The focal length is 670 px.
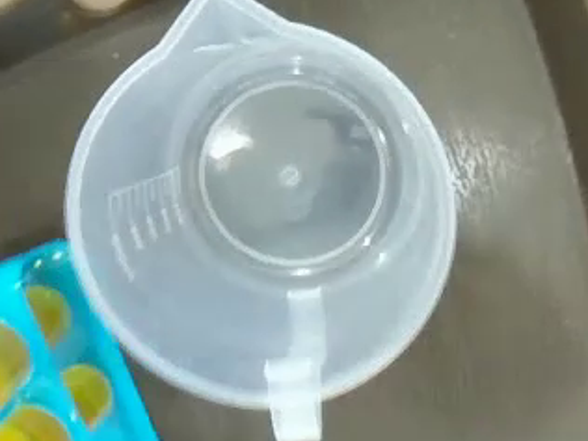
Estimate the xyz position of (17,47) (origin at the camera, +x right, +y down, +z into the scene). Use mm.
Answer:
(-114, -76, 265)

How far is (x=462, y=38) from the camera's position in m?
0.258

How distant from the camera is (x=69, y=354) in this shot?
0.822 feet

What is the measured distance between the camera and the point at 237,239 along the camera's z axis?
27.7 centimetres

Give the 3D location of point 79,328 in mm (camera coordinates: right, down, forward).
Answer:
(-88, 43, 264)

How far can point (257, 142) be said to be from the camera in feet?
0.886

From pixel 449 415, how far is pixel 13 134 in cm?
22.8

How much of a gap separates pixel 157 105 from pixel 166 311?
2.24 inches

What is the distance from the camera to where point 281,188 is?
0.272m

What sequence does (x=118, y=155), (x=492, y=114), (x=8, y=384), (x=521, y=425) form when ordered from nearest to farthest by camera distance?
(x=118, y=155)
(x=8, y=384)
(x=492, y=114)
(x=521, y=425)

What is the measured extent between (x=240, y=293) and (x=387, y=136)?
91 mm

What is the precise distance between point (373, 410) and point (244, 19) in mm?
194

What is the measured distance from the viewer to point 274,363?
18.4 cm

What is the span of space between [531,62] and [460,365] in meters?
0.130

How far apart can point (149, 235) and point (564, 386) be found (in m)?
0.196

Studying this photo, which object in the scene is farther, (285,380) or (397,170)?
(397,170)

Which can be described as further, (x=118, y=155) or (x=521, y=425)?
(x=521, y=425)

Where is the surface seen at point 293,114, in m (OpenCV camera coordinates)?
(0.000, -0.042, 0.267)

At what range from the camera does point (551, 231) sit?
10.58 inches

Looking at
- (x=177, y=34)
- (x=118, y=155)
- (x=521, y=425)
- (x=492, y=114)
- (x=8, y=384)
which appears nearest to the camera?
(x=177, y=34)

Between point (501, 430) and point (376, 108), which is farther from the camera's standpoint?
point (501, 430)

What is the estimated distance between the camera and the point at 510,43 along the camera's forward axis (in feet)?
0.842

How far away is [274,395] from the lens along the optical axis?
17.1cm
